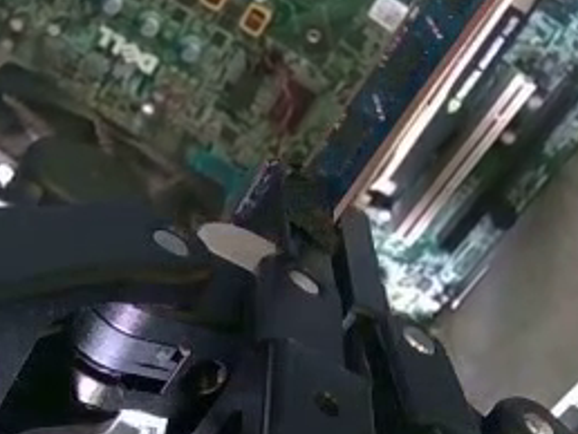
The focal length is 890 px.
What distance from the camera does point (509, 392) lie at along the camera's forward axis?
334 mm

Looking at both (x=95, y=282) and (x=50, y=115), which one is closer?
(x=95, y=282)

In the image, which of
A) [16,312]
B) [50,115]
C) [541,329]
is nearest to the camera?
[16,312]

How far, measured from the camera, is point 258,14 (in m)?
0.358

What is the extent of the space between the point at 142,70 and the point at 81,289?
0.949ft

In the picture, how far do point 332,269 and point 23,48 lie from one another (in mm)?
269

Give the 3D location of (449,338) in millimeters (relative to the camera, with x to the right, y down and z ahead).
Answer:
(73, 56, 401)

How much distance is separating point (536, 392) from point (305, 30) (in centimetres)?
16.9

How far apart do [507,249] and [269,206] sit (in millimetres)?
265

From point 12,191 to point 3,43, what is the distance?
0.129 m

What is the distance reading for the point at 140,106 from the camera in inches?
14.92

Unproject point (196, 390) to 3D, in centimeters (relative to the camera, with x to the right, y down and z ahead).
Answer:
(-1.2, 2.2, 11.1)

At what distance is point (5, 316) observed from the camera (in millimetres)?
87

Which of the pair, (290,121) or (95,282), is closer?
(95,282)

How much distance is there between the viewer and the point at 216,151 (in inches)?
15.25

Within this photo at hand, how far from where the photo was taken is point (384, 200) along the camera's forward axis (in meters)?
0.389

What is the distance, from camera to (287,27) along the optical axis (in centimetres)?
36.4

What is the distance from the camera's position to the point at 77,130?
31.2cm

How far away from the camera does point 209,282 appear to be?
0.114 m

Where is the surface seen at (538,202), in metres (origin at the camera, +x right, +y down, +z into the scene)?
(0.109, -0.006, 0.389)

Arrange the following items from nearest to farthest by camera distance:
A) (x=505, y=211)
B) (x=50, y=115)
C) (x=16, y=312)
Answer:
(x=16, y=312) < (x=50, y=115) < (x=505, y=211)

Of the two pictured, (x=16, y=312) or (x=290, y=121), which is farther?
(x=290, y=121)

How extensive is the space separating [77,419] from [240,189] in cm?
29.1
